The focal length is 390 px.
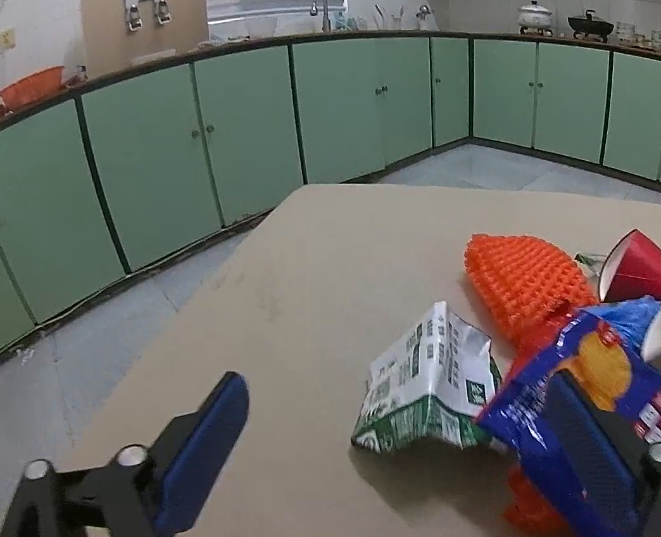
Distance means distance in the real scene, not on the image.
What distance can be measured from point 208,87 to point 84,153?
508 mm

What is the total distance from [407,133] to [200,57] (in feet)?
3.914

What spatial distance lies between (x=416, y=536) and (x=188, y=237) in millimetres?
1462

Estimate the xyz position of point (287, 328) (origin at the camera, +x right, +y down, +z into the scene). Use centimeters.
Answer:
(-3.3, 4.4, 28.8)

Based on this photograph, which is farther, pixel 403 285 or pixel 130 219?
pixel 130 219

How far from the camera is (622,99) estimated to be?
4.795 feet

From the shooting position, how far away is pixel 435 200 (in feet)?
1.474

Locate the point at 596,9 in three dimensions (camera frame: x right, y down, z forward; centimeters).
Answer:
(161.3, -170.1, 162.8)

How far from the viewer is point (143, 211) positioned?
1.297 meters

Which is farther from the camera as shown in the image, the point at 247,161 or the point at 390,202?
the point at 247,161

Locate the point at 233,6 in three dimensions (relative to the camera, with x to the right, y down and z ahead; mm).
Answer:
(-560, -1320, 1621)

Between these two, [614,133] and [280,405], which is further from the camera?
[614,133]

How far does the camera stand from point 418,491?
0.165 meters

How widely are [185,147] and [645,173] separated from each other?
2224mm

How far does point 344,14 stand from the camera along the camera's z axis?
2.011m

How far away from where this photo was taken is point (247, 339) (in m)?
0.283

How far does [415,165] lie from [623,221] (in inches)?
71.88

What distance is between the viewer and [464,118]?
89.24 inches

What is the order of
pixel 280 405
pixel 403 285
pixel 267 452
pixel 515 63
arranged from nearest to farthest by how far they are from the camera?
pixel 267 452 < pixel 280 405 < pixel 403 285 < pixel 515 63

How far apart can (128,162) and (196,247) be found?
1.465 feet

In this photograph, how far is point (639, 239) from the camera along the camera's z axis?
184 millimetres

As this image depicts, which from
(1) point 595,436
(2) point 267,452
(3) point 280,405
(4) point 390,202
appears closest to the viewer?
(1) point 595,436

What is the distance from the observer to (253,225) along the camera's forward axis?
5.324ft
